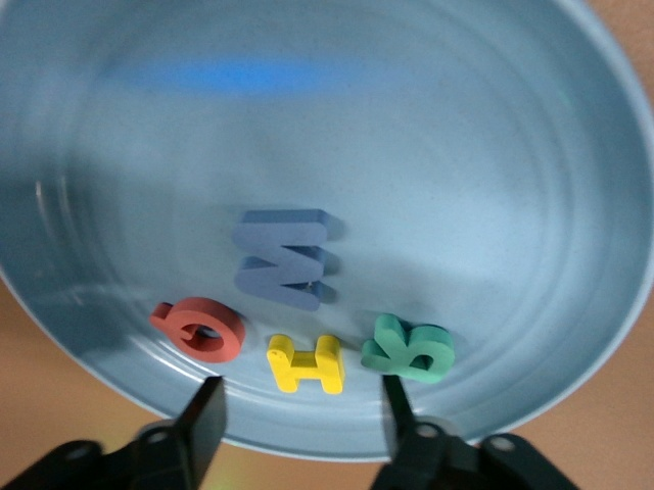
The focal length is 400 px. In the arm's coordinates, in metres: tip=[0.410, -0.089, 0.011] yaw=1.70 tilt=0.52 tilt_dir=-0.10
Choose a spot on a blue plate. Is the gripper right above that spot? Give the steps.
Blue plate: at (471, 137)
Where the gripper would land: (305, 378)
Error right in the image ≈ 0.048 m
Error up in the image ≈ 0.106 m
Image right, in the arm's axes = (cos(yaw), sin(yaw)) = (cos(1.70), sin(1.70)) = (-0.129, 0.992)
Image up, in the arm's axes = (-sin(yaw), cos(yaw)) = (-0.992, -0.129)
Move = error right · image right + error up · image up = 0.048 · (-0.129, 0.992) + 0.106 · (-0.992, -0.129) = (-0.111, 0.034) m
New position = tip + move = (0.410, -0.089) + (-0.111, 0.034) = (0.299, -0.055) m
Distance to move = √((-0.111)² + 0.034²) = 0.116 m
Lined up (within 0.02 m)? 0.116 ≥ 0.02, so no
